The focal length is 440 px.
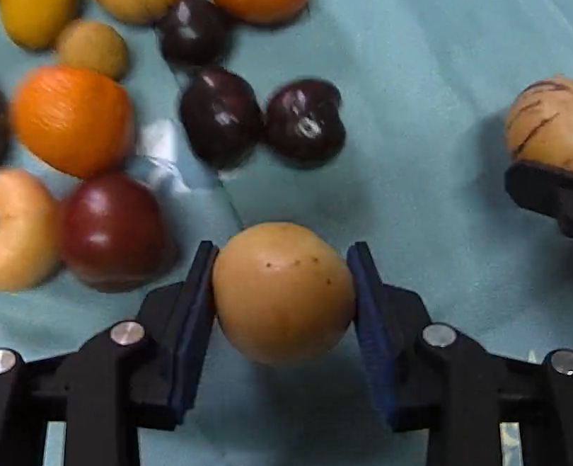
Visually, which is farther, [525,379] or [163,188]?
[163,188]

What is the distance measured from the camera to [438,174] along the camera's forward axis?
166 mm

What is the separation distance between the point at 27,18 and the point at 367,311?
164 millimetres

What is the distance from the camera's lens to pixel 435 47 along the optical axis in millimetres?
174

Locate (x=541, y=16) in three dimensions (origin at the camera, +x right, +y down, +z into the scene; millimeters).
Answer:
(137, -106, 180)

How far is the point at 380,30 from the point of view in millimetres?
173

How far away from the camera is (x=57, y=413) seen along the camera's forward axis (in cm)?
7.2

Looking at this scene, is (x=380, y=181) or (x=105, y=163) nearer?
(x=105, y=163)

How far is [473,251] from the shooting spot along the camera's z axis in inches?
6.39

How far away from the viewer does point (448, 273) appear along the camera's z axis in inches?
6.32

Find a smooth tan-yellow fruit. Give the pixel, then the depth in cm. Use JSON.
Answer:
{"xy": [282, 294], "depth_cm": 9.7}

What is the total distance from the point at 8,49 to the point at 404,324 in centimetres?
19.5

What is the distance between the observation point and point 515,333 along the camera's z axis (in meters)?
0.16

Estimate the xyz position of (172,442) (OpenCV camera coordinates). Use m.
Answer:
(-0.041, 0.079, 0.144)

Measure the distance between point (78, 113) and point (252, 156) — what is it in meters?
0.07

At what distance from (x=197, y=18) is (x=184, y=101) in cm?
3.6

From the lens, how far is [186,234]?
0.16 meters

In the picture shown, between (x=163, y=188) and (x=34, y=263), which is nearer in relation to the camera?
(x=34, y=263)
